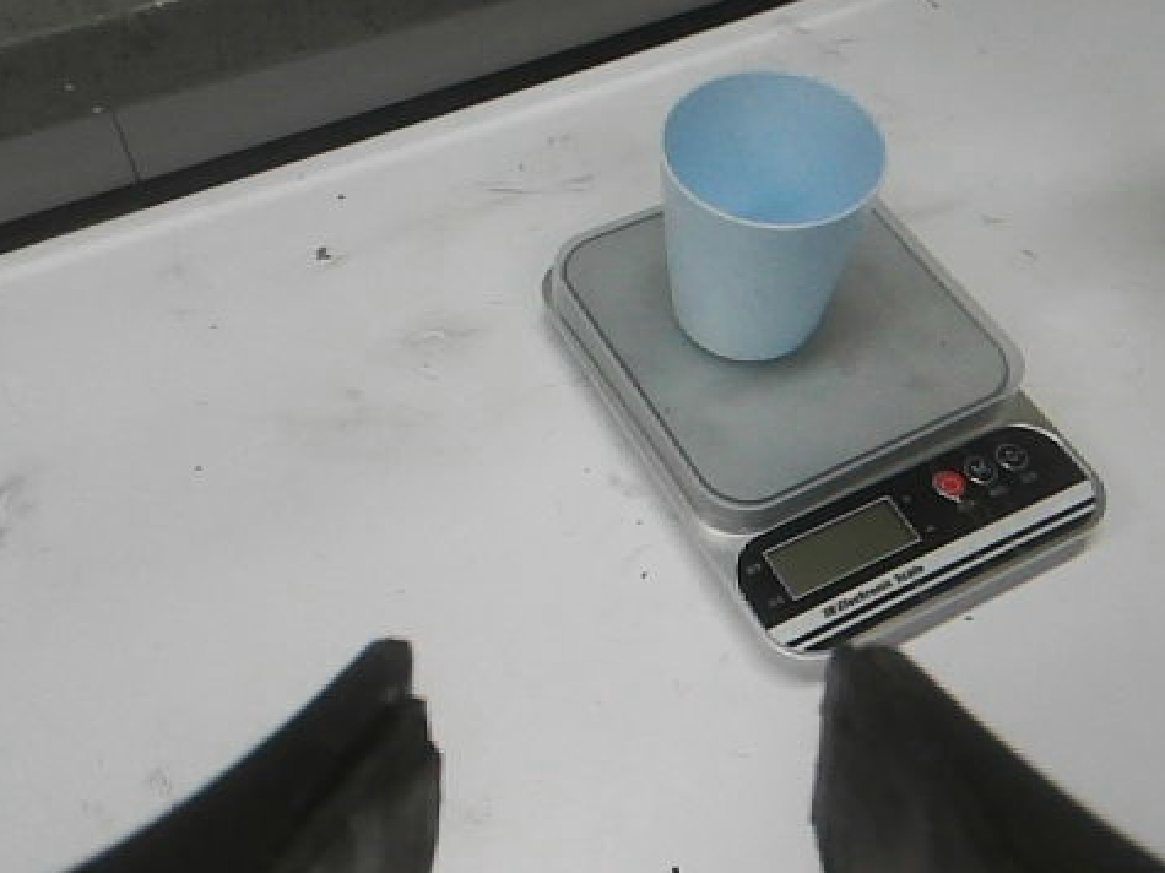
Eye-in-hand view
**Question:** How long is the cup in actual size?
**Answer:** 9.9 centimeters

**Question:** Can you tell whether the cup is broader than 3 centimeters?
**Answer:** yes

**Question:** Estimate the distance from the camera to the cup.
**Answer:** 43.0 centimeters

